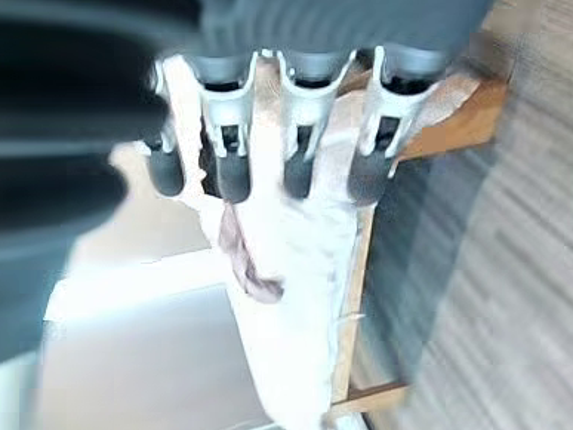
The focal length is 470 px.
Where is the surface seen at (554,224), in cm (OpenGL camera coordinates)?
(48.8, -2.2, -92.7)

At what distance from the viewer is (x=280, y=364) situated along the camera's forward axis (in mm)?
1298

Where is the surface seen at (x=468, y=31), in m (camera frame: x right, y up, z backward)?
(0.034, 0.034, -0.098)

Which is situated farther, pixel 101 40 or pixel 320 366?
pixel 320 366

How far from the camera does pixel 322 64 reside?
0.402ft

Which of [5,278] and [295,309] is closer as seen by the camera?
[5,278]

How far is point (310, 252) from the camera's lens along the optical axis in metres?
1.042

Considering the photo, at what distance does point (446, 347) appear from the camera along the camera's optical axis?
1321mm

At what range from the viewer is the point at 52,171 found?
7.6 centimetres

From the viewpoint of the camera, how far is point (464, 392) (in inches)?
50.38

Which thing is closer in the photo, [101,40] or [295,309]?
[101,40]

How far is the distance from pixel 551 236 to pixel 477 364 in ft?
1.410

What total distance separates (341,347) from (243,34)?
1321 mm

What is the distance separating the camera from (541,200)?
3.111 feet

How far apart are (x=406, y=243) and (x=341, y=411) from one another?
625 millimetres

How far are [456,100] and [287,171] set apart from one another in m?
0.809

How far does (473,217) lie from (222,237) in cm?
57.0

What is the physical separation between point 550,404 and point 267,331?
64.0cm

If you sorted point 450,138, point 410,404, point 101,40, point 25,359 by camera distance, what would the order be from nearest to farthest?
point 101,40 → point 25,359 → point 450,138 → point 410,404

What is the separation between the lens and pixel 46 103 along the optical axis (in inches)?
2.64

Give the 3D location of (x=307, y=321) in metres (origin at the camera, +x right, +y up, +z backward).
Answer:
(0.053, -0.271, -1.186)

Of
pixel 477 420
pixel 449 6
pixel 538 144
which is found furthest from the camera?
pixel 477 420

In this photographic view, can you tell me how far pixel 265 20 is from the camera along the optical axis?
8.3 centimetres
